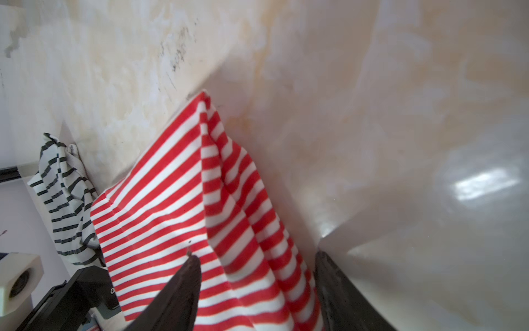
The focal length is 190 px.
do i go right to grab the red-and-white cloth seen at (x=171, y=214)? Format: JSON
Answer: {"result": false}
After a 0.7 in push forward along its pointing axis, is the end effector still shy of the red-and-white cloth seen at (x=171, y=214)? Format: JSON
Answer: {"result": true}
